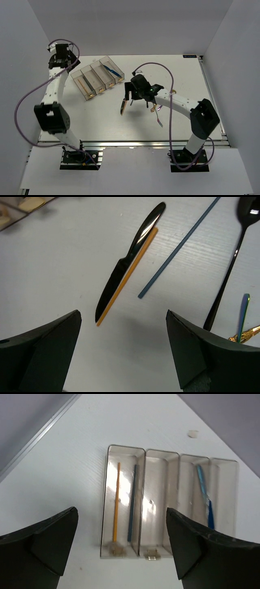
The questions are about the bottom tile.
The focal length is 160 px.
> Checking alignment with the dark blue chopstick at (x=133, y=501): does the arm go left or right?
Right.
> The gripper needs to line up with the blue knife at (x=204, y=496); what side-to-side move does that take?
Right 211 millimetres.
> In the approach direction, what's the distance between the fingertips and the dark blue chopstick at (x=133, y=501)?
149 millimetres.
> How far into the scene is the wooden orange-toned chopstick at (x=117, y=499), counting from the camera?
380 millimetres.
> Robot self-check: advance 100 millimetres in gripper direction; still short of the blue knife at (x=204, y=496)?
Yes.
